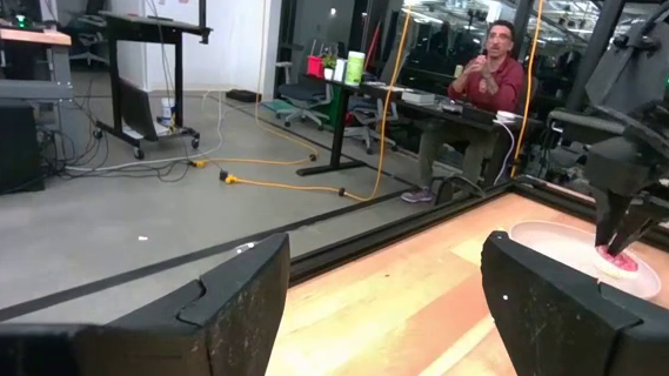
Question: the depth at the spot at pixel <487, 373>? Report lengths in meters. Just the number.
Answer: 0.312

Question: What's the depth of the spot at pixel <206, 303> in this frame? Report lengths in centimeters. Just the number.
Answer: 6.5

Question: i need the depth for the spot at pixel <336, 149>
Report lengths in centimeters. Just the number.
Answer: 303.5

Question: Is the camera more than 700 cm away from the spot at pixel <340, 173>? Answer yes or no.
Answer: no

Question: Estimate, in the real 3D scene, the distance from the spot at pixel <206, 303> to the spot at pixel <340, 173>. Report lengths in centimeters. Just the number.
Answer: 292.3

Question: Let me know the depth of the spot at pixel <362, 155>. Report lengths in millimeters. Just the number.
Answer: 3443

